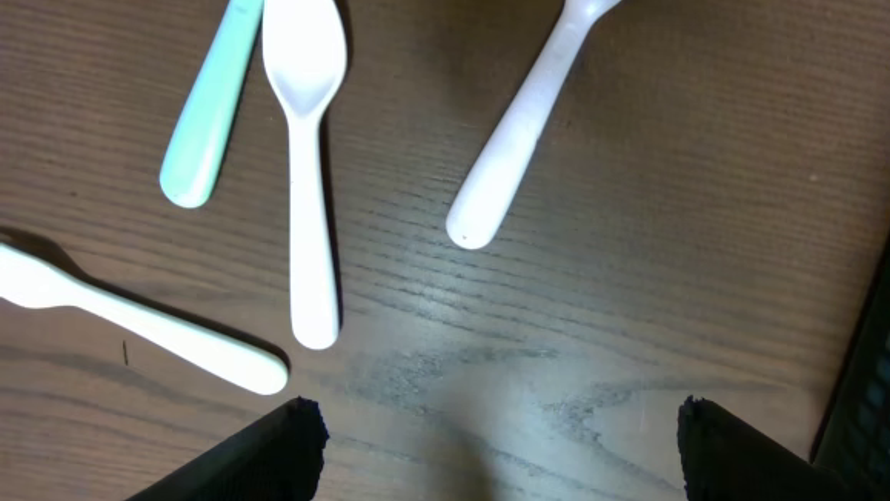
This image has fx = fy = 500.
[request] Compute the lateral displacement of the white serving spoon at (483, 185) from the center of the fingertips. Reply in plain English.
[reply] Probably 0.2 in left.
[request] how much left or right till im lined up with the white handle at (312, 265)
Reply in plain English.
[reply] Maybe 3.2 in left.
[request] In the gripper's frame of reference, is the white serving spoon at (483, 185) up or down from the jaws' axis, and how much? Reply in plain English.
[reply] I'd say 0.2 in up.
[request] Compute the x-y correction (end-effector frame, no approach) needed to point the gripper at the teal handle at (195, 149). Reply in plain English.
[reply] Needs 4.9 in left and 0.7 in up to point at the teal handle at (195, 149).
